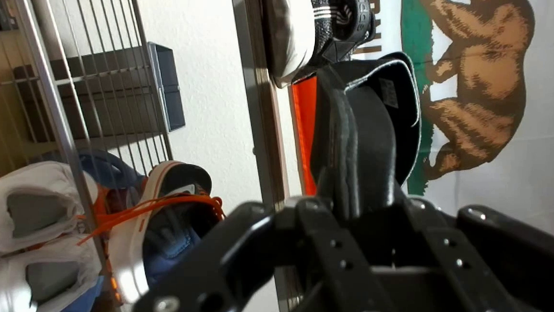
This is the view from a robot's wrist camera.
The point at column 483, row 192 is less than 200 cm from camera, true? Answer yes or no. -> Yes
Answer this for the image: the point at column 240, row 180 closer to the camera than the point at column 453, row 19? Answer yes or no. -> No
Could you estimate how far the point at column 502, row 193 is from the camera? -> 107.9 cm
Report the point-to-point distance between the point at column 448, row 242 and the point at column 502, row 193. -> 118.0 cm
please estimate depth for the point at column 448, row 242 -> 10.0 cm
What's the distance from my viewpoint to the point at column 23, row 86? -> 88.1 cm
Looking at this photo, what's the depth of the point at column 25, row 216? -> 47.5 cm
